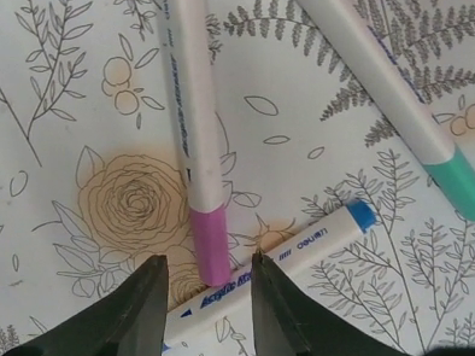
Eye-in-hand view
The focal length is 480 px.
Question: From the camera's view, a person staring at the teal-capped felt-tip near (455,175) hears 'look at the blue cap near (358,208)'. Which way do they turn, left or right?
Answer: left

Question: Which image direction, right or left, takes a centred tool toward the teal-capped felt-tip?
Answer: right

Question: Which direction, right or left, would a camera pan that heads away from the blue cap near (358,208)?
Answer: left

